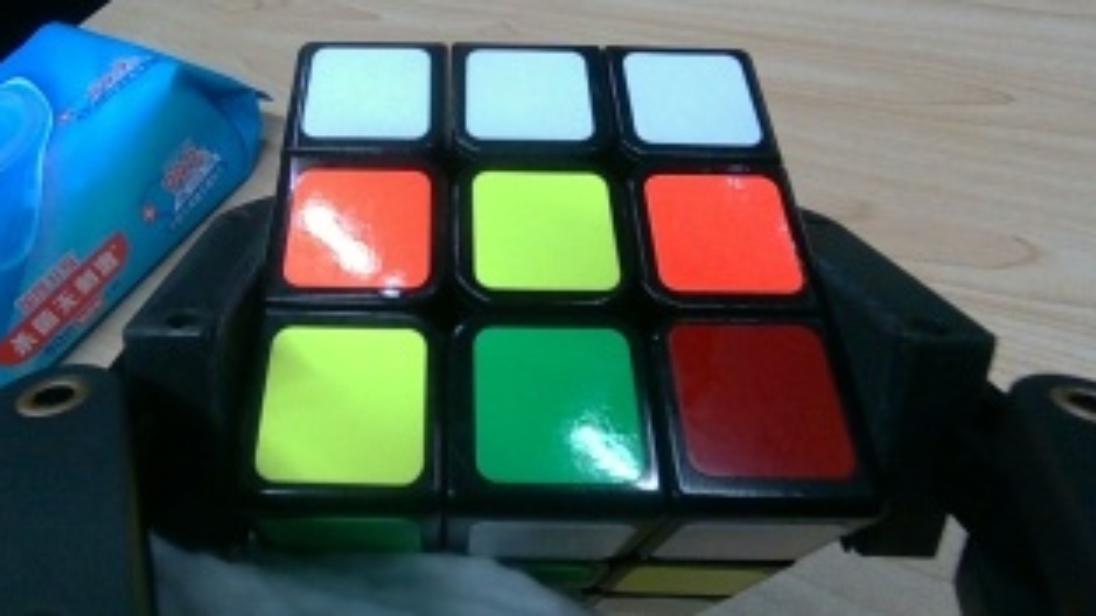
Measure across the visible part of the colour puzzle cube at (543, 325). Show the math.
Physical size: about 6.2 cm
Opposite edges: (260, 319), (834, 332)
Size in pixels = sqrt((834 - 260)^2 + (332 - 319)^2) = 574 px
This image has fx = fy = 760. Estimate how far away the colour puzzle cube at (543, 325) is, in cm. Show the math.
Distance = focal length * physical size / size in pixels = 760 * 6.2 / 574 = 8.2 cm
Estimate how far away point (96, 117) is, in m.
0.28
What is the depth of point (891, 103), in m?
0.26
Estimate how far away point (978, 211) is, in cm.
21.9
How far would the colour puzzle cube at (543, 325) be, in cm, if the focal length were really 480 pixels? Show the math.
Distance = focal length * physical size / size in pixels = 480 * 6.2 / 574 = 5.2 cm
